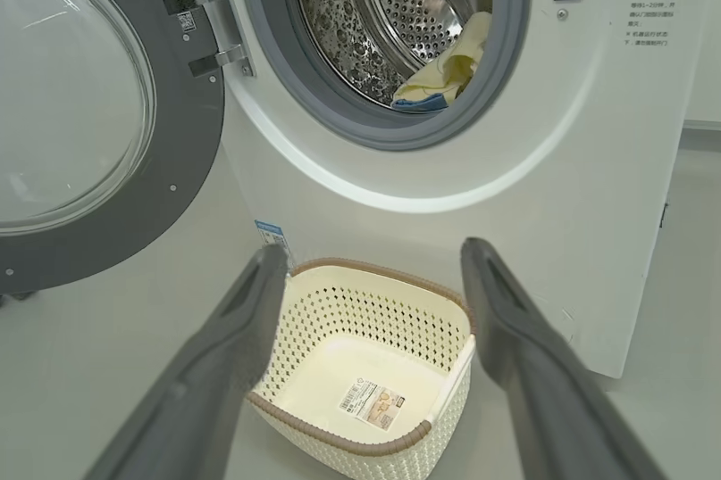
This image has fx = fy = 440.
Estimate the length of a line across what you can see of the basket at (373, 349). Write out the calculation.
Physical size ≈ 23.7 cm
Endpoints: (333, 467), (399, 273)
Size in pixels = √((399 - 333)² + (467 - 273)²) = 205 px
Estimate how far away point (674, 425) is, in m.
0.492
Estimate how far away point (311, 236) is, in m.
0.697
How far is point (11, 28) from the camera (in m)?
0.399
